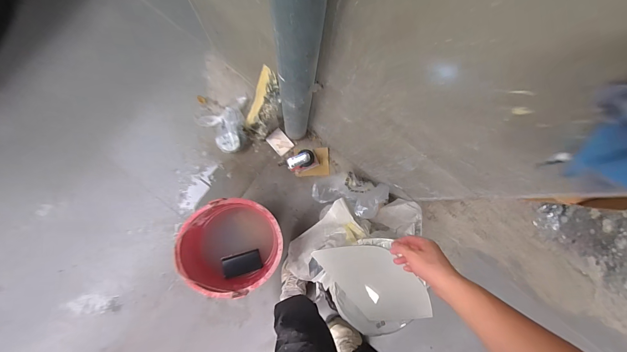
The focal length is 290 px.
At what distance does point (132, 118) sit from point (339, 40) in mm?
996

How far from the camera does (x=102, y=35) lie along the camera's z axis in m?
1.130

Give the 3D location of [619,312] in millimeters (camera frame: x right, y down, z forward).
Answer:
(1197, 537, 1129)

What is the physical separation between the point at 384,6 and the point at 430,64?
105mm

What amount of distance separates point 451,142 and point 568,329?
3.743 ft

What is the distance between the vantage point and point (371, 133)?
76.8 cm

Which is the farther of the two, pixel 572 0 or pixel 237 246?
pixel 237 246

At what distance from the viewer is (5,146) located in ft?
3.661

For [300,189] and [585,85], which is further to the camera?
[300,189]

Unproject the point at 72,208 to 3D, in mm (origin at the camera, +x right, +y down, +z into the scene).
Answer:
(-934, 128, 1117)

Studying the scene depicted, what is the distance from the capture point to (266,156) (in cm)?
114.2

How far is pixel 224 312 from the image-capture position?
110.5cm

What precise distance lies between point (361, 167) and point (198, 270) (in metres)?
0.670

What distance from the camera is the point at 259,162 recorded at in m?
1.140

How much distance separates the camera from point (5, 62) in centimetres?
105.1

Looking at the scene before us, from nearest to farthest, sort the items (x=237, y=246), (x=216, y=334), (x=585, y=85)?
(x=585, y=85)
(x=237, y=246)
(x=216, y=334)

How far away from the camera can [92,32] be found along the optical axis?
1.117m

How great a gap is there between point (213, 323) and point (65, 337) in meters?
0.762

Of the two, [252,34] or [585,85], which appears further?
[252,34]

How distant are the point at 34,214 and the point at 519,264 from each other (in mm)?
1900

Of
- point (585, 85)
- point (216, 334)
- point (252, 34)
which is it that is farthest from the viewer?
point (216, 334)

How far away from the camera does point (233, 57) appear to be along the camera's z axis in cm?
100.7

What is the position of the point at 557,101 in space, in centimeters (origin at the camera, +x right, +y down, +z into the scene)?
(27.3, -8.4, 32.2)
